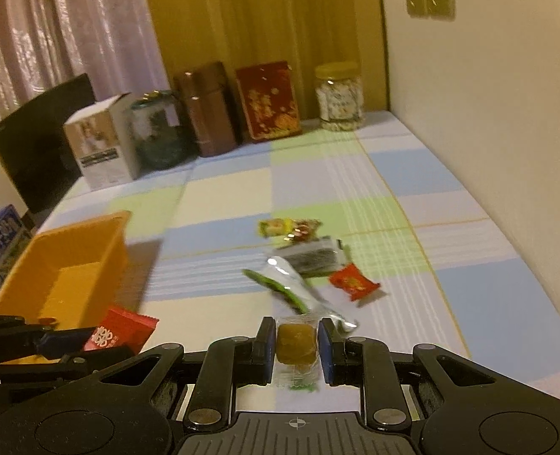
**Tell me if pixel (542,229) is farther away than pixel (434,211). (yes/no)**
no

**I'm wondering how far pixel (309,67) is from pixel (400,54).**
20.5 centimeters

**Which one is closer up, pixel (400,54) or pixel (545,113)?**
pixel (545,113)

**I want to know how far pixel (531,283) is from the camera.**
25.9 centimeters

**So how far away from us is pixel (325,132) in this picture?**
64.9 centimeters

